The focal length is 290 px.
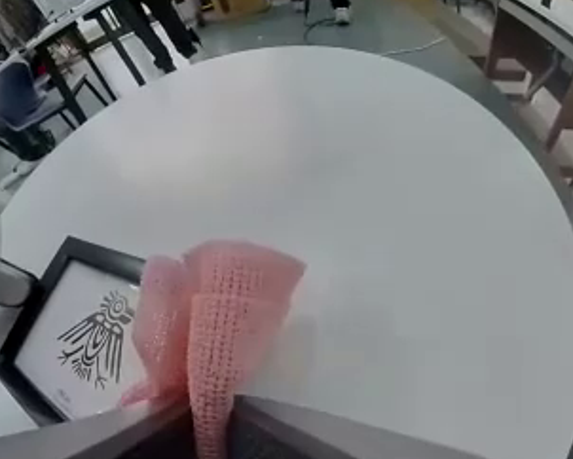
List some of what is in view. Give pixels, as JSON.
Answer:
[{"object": "pink knitted cloth", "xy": [207, 327]}]

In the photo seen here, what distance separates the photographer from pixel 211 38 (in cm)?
229.5

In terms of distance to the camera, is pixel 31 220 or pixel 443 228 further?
pixel 31 220

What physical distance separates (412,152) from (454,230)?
6.1cm

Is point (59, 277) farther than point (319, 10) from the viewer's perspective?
No

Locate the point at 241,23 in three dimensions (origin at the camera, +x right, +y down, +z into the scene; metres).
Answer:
(-0.326, -1.942, 2.385)

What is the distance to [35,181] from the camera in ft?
0.850

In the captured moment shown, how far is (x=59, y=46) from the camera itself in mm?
2659

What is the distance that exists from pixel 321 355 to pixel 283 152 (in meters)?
0.140

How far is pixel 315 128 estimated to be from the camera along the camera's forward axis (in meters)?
0.217

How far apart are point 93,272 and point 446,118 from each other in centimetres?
28.1

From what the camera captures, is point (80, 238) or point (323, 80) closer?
point (80, 238)

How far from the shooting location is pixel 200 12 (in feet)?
8.431

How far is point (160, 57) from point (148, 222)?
204.1 cm

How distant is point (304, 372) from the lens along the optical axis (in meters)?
0.128

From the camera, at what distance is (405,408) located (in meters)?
0.113

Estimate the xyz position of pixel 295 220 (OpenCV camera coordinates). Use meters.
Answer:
(0.005, -0.005, 0.174)

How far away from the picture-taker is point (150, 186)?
216 mm
